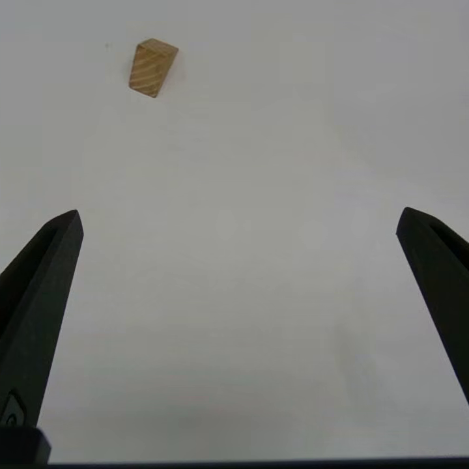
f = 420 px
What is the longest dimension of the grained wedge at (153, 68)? 4.3cm.
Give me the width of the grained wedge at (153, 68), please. 2.9cm.
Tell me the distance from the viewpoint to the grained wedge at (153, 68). 32.5cm.
